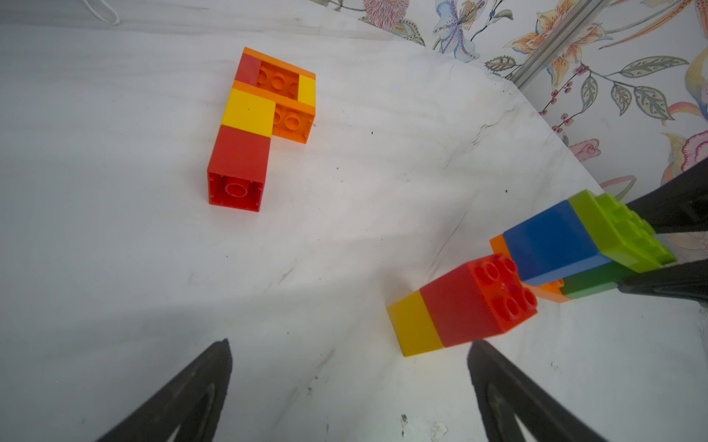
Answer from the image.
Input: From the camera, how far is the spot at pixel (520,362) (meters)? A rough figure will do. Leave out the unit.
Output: 0.20
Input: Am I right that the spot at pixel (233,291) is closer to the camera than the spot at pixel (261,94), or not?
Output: Yes.
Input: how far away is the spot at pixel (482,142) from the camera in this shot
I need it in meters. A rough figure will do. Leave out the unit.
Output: 0.39
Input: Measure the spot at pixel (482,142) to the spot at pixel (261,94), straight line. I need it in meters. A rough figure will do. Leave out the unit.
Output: 0.34
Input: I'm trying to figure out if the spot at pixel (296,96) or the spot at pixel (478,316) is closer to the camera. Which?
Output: spot at pixel (478,316)
